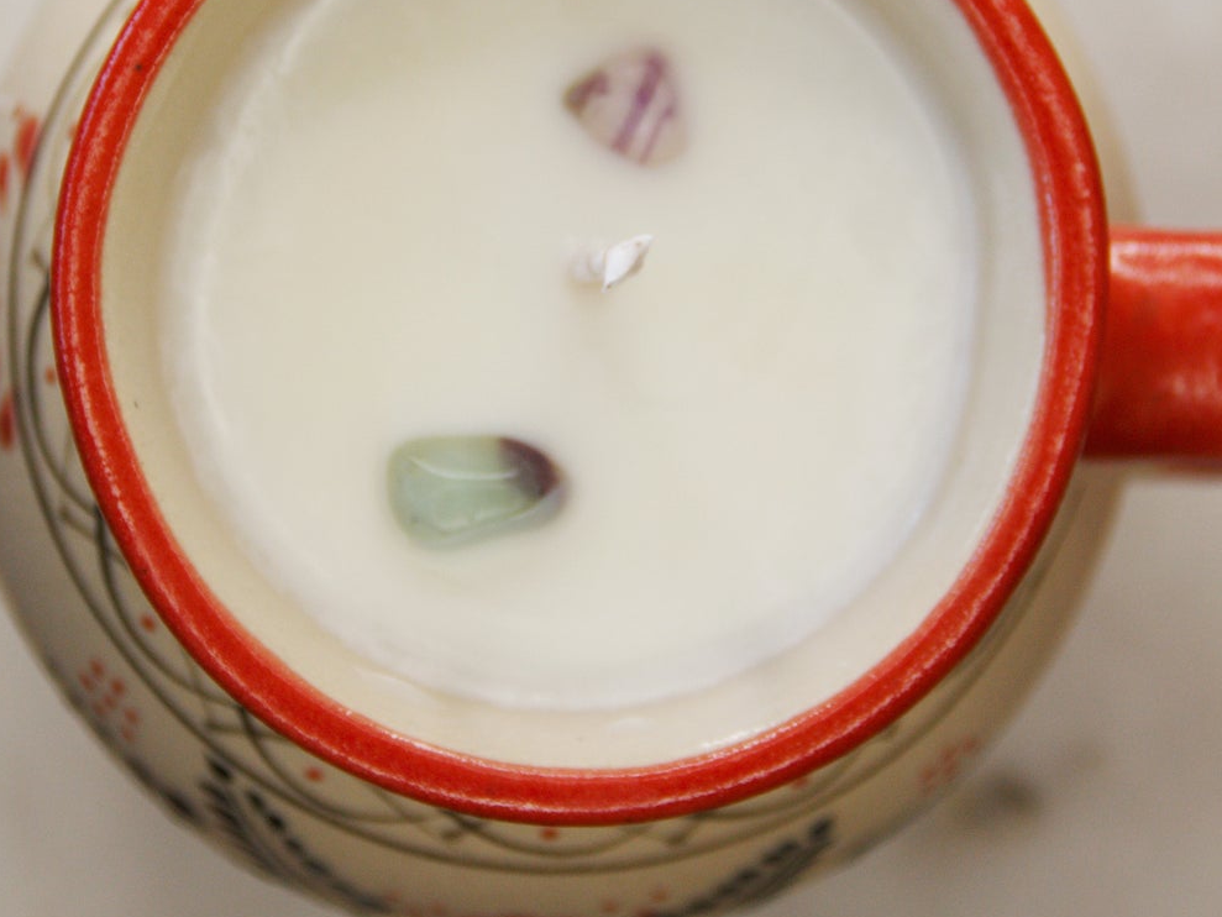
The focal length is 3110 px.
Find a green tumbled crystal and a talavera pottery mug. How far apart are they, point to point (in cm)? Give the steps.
Green tumbled crystal: at (472, 487), depth ≈ 25.9 cm
Talavera pottery mug: at (864, 669), depth ≈ 24.3 cm
Offset across the image ≈ 3.4 cm
Depth offset = 25.9 - 24.3 = 1.6 cm
Straight-line distance = √(offset across the image² + depth offset²) = √(3.4² + 1.6²) = 3.8 cm
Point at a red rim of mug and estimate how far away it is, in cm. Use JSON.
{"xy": [1034, 124], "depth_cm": 24.2}
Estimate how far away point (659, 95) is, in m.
0.269
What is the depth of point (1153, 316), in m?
0.246
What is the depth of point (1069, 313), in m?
0.238
